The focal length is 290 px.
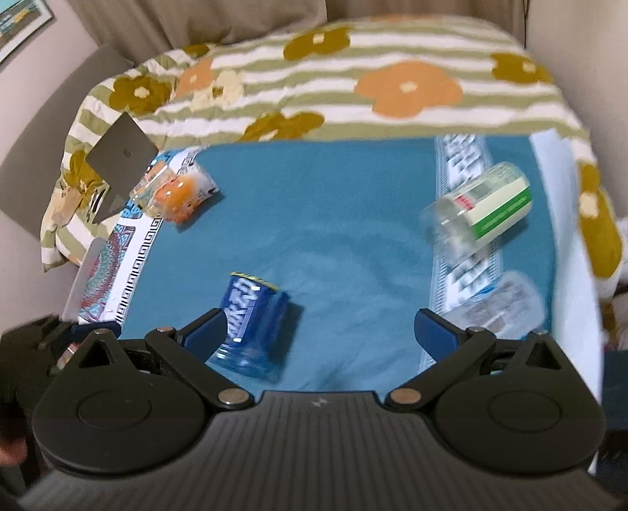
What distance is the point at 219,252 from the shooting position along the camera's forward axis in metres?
0.356

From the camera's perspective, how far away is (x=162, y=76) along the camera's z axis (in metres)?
1.127

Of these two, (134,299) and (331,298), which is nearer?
(331,298)

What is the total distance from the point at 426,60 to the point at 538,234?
0.717m

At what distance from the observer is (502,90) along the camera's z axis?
1.919 ft

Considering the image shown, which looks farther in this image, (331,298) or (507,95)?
(507,95)

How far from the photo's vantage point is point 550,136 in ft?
0.937

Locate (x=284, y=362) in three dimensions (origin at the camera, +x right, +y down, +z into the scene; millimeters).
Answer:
(-33, 118, 272)

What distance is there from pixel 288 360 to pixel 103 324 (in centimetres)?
26.9

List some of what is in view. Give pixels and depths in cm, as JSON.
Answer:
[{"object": "flowered striped blanket", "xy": [353, 79], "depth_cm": 75.1}, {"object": "grey flat card", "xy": [118, 157], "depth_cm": 71.7}]

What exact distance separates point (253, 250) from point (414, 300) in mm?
191

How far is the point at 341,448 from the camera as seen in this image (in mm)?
43

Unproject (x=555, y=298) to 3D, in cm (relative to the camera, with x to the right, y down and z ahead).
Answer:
(21.7, 5.1, 19.9)

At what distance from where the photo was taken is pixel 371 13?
100.7 cm

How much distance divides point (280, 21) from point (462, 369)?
4.921 feet

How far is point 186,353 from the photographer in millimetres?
74

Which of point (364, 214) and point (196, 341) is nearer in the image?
point (196, 341)

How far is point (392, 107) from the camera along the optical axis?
0.663 metres
